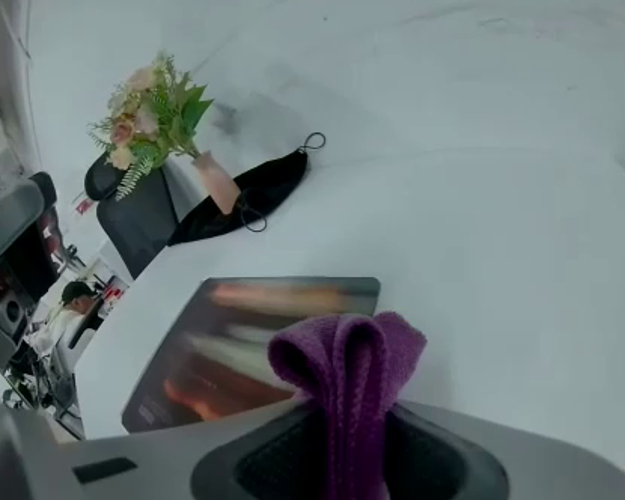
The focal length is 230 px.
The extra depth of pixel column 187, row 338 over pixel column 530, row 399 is 16.2 centimetres.
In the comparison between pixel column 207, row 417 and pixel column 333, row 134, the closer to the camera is pixel column 207, row 417.
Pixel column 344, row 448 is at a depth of 7.7 centimetres.
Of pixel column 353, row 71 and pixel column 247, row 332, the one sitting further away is pixel column 353, row 71.
